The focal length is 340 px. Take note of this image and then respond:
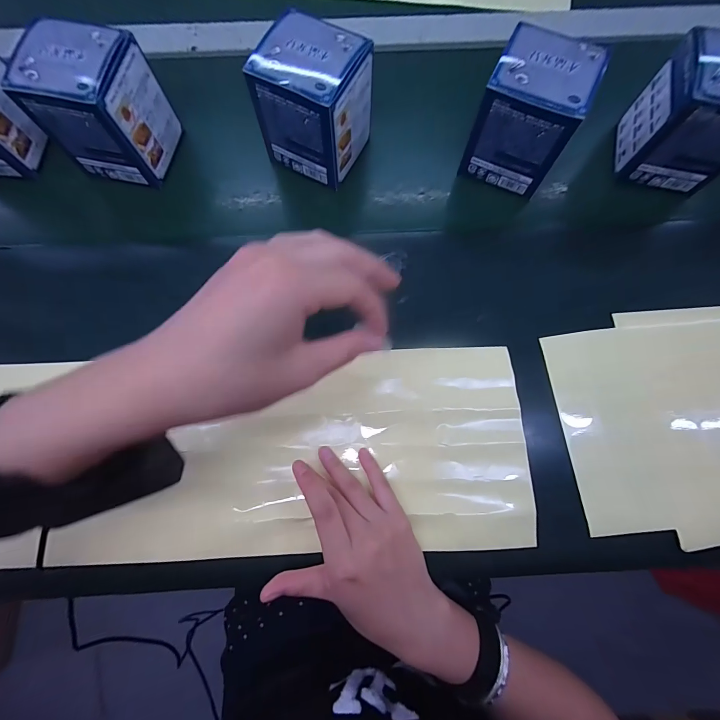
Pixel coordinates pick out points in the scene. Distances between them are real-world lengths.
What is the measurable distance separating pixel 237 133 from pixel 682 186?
1.731 ft

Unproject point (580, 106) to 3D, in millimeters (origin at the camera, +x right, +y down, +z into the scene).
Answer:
(172, -197, 265)

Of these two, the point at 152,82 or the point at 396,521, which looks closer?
the point at 396,521

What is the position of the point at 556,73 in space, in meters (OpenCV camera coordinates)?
(0.157, -0.228, 0.272)

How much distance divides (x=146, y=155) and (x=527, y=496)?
460 millimetres

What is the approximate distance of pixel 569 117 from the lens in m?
0.27

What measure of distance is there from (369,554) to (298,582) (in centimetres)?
5.8

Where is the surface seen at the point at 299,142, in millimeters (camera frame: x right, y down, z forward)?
(-56, -201, 314)

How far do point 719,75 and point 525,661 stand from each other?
0.50 meters

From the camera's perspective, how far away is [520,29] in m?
0.28

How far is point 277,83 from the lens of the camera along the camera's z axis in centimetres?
27.4

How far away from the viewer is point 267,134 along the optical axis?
1.079 feet

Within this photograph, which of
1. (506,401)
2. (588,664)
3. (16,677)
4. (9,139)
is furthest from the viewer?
(588,664)

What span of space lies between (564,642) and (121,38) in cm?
186.0

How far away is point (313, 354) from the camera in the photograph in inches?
6.09

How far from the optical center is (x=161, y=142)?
1.120 feet

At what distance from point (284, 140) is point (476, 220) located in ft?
0.77

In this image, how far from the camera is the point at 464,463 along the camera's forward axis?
0.29 meters

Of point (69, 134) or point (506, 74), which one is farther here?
point (69, 134)

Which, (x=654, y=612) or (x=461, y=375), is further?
(x=654, y=612)

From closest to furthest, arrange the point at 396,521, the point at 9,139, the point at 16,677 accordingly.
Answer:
the point at 396,521 < the point at 9,139 < the point at 16,677

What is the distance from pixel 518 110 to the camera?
280mm

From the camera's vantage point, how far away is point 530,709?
10.16 inches
